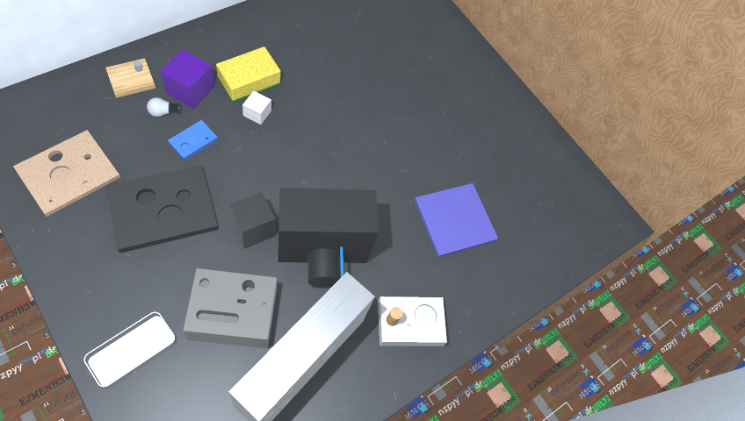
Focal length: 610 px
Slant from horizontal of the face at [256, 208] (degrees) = 0
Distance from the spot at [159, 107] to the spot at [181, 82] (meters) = 0.05
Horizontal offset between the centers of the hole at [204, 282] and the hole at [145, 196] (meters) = 0.18
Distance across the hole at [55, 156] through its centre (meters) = 0.02
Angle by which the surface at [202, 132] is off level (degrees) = 0
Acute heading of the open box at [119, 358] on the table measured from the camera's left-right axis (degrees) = 39
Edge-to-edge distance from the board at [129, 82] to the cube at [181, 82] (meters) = 0.02
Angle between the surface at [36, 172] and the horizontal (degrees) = 0
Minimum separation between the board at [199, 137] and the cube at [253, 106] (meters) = 0.06
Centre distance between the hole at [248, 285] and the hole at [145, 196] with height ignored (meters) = 0.22
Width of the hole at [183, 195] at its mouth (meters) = 0.02
